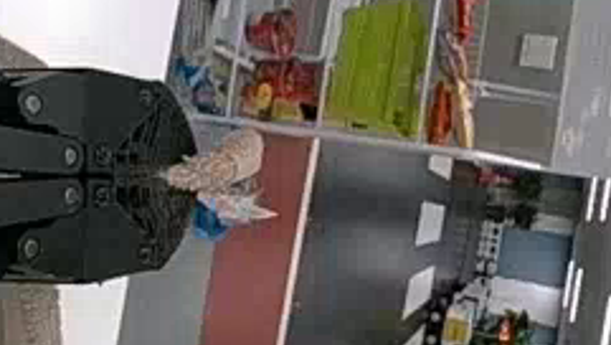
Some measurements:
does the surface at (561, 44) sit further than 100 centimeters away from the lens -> yes
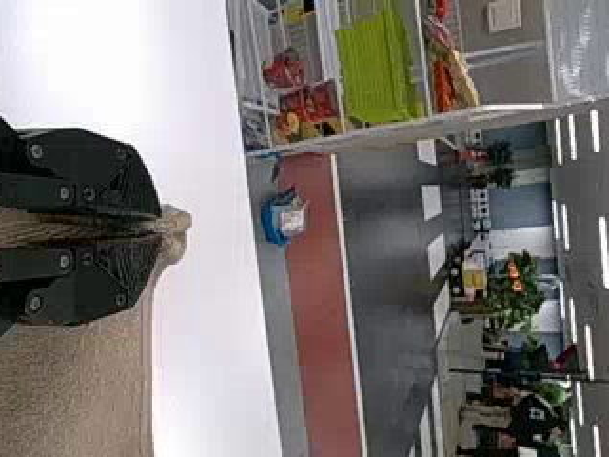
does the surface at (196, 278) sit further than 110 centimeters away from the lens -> no
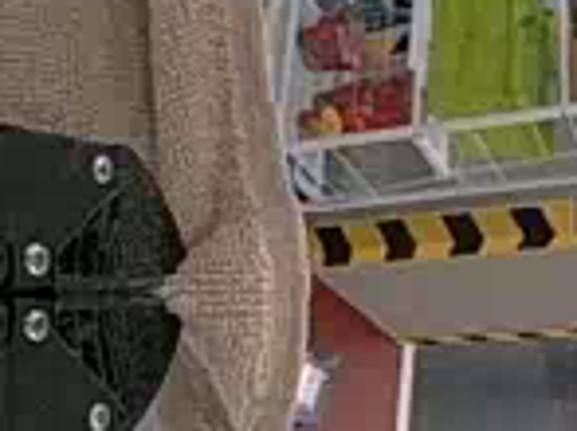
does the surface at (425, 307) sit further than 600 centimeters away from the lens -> no
